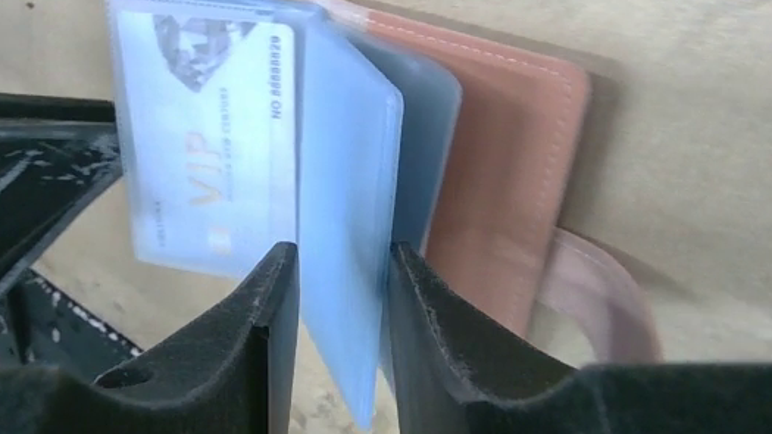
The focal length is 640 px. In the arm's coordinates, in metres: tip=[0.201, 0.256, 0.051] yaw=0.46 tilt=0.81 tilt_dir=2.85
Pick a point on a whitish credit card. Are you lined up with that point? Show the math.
Whitish credit card: pixel (205, 53)
Going straight down, the gripper lands at: (362, 241)
Error right in the image ≈ -0.065 m
Error up in the image ≈ 0.038 m
Image right, in the arm's axes = (cos(yaw), sin(yaw)) = (cos(0.46), sin(0.46)) = (0.896, 0.444)
Image up, in the arm's axes = (-sin(yaw), cos(yaw)) = (-0.444, 0.896)
Move = error right × image right + error up × image up = -0.065 × (0.896, 0.444) + 0.038 × (-0.444, 0.896) = (-0.075, 0.005) m
New position = tip + move = (0.201, 0.256) + (-0.075, 0.005) = (0.126, 0.261) m
Length of the move = √((-0.075)² + 0.005²) = 0.075 m
Lined up (within 0.02 m)? 0.075 ≥ 0.02, so no
